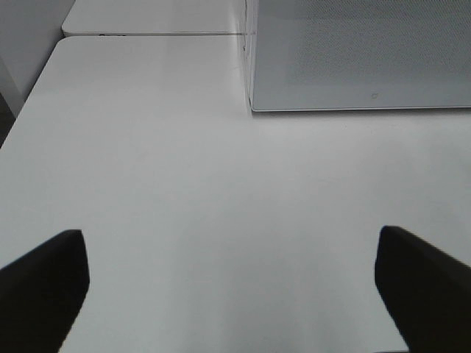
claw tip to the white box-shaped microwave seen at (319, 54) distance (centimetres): 38.2
